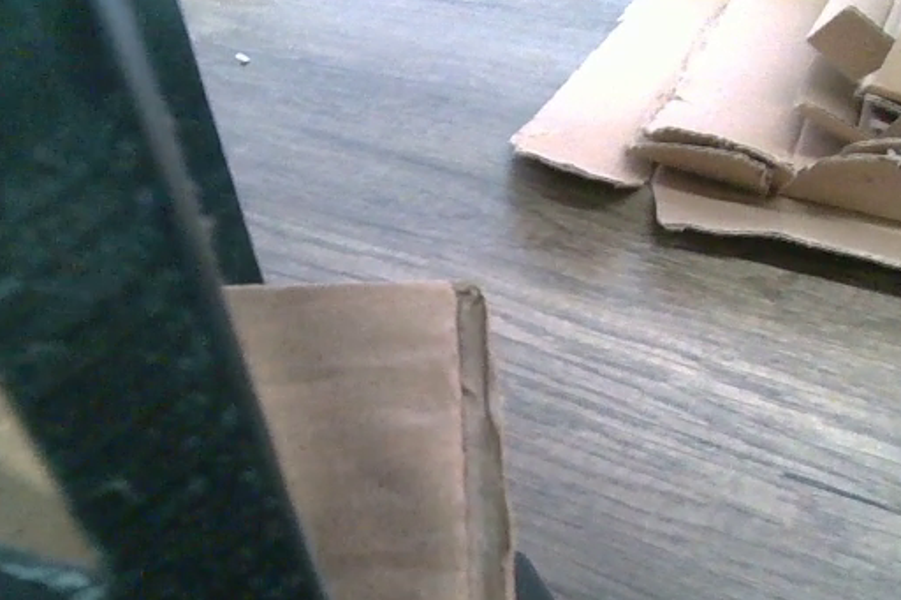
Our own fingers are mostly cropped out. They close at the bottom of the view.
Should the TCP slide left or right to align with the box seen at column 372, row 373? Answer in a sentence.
To bring the tool in line with the box seen at column 372, row 373, nudge it left.
